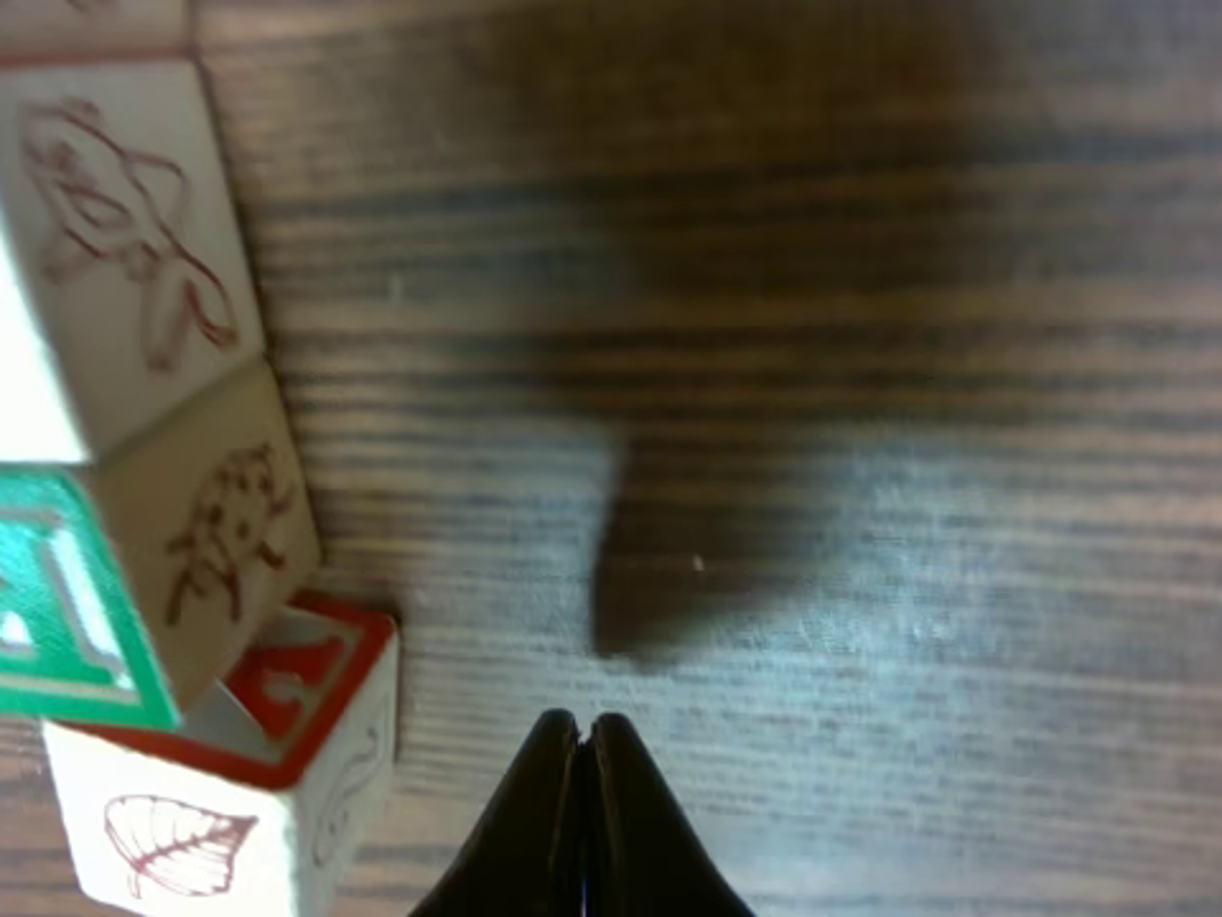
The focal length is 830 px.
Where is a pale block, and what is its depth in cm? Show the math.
Pixel: (14, 314)
Endpoints: (6, 72), (24, 459)
Size in the image = √((24 - 6)² + (459 - 72)²) = 387 px
Physical size ≈ 3.0 cm
Distance = focal length × physical size / size in the image = 830 × 3.0 / 387 = 6.4 cm
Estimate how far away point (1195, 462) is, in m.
0.08
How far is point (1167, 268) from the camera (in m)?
0.07
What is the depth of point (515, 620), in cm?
10.6
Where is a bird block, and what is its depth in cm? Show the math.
Pixel: (217, 813)
Endpoints: (49, 751), (390, 756)
Size in the image = √((390 - 49)² + (756 - 751)²) = 341 px
Physical size ≈ 4.0 cm
Distance = focal length × physical size / size in the image = 830 × 4.0 / 341 = 9.7 cm
